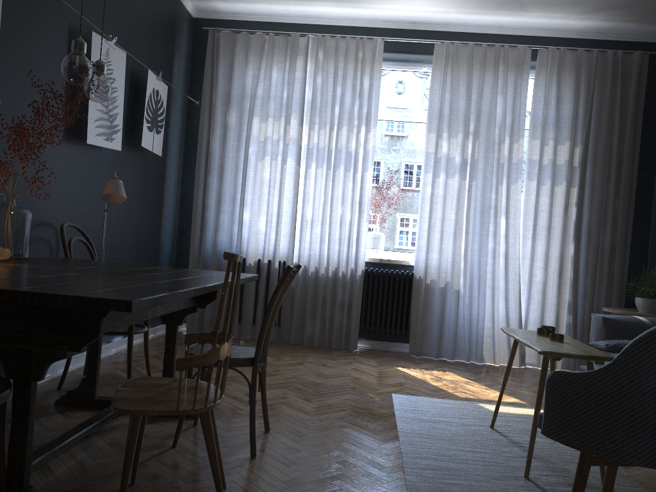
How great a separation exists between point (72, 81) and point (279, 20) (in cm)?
353

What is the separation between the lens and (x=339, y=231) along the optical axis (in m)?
5.08

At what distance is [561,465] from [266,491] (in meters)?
1.37

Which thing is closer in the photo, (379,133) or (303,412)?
(303,412)

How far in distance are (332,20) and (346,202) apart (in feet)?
5.59

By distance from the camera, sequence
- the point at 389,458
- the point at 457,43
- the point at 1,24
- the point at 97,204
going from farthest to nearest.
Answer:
the point at 457,43, the point at 97,204, the point at 1,24, the point at 389,458

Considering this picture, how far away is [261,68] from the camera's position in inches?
203

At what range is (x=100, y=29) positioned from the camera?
3.64 metres

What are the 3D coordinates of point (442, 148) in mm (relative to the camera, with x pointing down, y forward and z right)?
(-941, 5004, 1013)

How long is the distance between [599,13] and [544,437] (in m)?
3.59

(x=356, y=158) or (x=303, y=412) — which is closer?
(x=303, y=412)

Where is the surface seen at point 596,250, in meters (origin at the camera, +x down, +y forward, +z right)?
(-0.04, 4.87, 2.30)

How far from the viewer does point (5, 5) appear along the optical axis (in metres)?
2.71

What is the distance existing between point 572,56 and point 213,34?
10.4 ft

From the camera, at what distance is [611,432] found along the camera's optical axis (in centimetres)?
162

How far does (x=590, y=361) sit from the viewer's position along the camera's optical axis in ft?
7.97

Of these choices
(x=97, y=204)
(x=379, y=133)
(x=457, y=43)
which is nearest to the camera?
(x=97, y=204)

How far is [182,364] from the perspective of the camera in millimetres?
1682

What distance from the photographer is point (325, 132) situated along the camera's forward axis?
5072 millimetres

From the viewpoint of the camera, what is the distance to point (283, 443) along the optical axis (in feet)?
8.37

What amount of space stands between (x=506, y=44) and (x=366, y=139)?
147 cm

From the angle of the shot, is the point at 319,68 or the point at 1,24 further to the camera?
the point at 319,68

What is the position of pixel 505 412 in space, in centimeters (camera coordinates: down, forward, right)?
(94, 339, 106)
